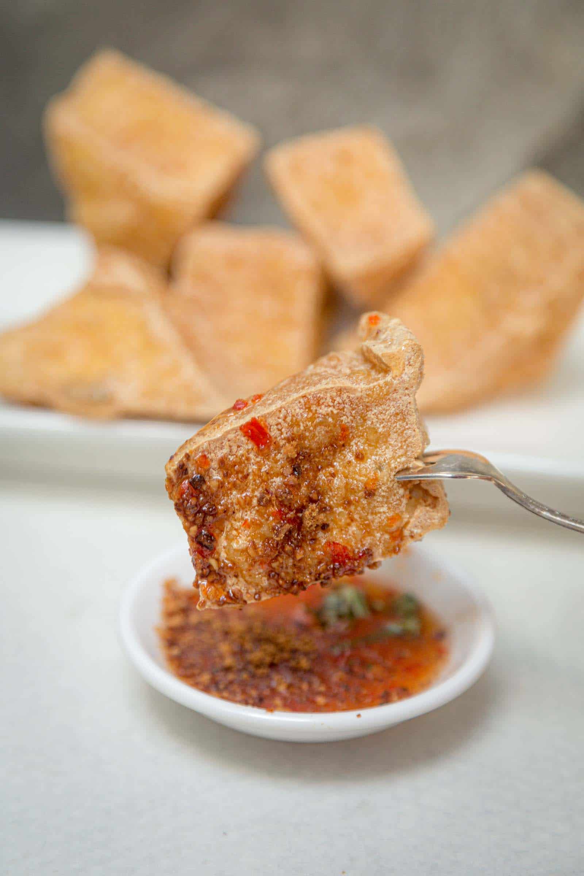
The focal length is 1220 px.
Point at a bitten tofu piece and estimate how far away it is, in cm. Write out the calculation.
Position in the image: (308, 474)
Edges: (195, 579), (421, 374)
Apparent span = √((421 - 195)² + (579 - 374)²) = 305 px
True span ≈ 6.5 cm
Distance = focal length · true span / apparent span = 1220 · 6.5 / 305 = 26.0 cm
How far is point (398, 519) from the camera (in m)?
0.264
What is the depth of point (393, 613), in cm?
31.0
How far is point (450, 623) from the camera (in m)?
0.299
